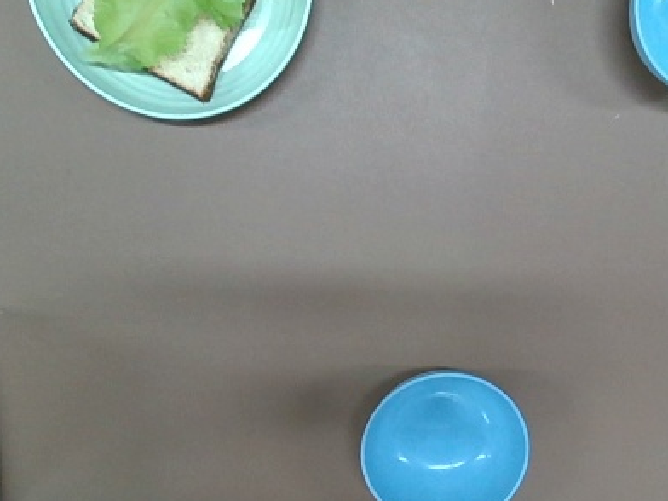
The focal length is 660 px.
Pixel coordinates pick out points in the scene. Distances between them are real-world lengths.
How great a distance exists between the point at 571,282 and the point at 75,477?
453 mm

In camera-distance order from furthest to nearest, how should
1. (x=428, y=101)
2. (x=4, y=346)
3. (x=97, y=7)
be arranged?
(x=4, y=346) → (x=428, y=101) → (x=97, y=7)

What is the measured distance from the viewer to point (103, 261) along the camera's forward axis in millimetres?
545

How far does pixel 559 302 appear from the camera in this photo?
532 millimetres

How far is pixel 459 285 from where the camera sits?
53.4 cm

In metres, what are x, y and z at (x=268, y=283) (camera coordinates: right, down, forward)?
(-0.052, 0.027, 0.542)

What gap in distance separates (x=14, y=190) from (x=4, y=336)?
119 millimetres

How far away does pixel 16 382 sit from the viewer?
0.56 m

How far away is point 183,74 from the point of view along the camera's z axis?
19.85 inches

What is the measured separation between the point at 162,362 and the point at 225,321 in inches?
2.50

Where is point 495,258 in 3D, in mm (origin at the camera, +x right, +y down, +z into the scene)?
(131, 6, 529)

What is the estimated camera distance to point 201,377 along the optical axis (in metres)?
0.56

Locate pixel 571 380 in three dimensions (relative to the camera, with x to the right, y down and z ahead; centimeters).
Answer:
(20.4, 11.1, 54.2)

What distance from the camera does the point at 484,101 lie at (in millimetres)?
512

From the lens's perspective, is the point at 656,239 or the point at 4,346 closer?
the point at 656,239

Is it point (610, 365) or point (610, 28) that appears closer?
point (610, 28)

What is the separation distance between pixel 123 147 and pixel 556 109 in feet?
1.09

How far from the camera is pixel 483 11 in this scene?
0.50 m

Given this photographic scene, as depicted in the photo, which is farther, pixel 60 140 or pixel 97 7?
pixel 60 140

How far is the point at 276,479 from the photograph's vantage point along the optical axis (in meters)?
0.57

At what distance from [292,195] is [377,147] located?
7.6cm

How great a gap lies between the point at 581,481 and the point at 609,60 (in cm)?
35.8

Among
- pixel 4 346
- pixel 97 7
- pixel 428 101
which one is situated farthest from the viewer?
pixel 4 346
